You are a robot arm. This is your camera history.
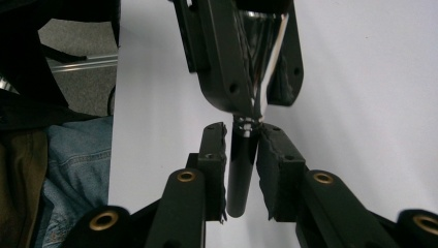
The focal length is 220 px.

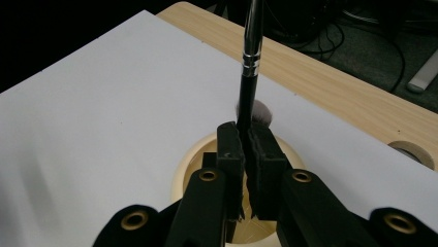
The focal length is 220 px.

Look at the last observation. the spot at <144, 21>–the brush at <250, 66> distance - 462 mm
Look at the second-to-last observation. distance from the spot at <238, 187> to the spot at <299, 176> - 39 mm
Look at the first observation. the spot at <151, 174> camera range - 193 mm
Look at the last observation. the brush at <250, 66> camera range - 88 mm
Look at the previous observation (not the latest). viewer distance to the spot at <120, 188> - 187 mm
